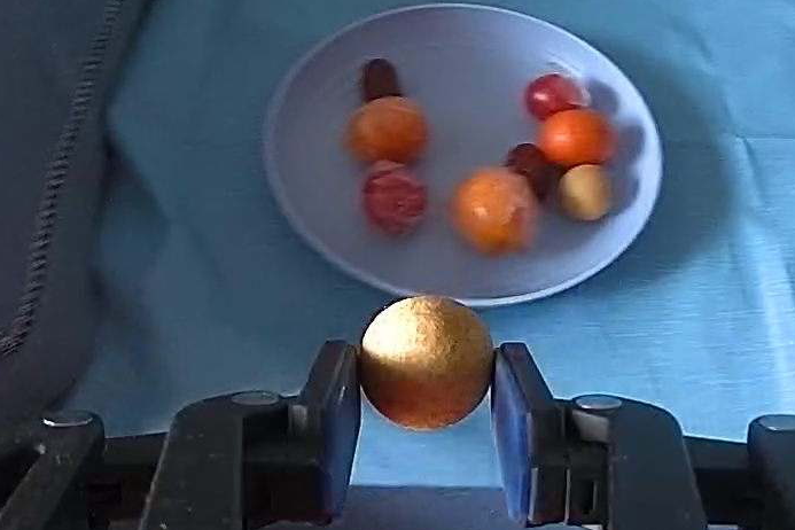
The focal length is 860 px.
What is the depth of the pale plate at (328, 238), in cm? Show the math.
Physical size ≈ 19.9 cm
Edge pixels: (264, 123), (659, 186)
Apparent size = √((659 − 264)² + (186 − 123)²) = 400 px
Depth = focal length × physical size ÷ apparent size = 860 × 19.9 ÷ 400 = 42.8 cm
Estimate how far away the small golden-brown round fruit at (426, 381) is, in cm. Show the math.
Physical size ≈ 2.3 cm
Edge pixels: (426, 297), (426, 431)
Apparent size = 431 − 297 = 134 px
Depth = focal length × physical size ÷ apparent size = 860 × 2.3 ÷ 134 = 14.8 cm
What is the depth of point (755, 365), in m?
0.371
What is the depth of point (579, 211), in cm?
40.7
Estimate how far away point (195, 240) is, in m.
0.395
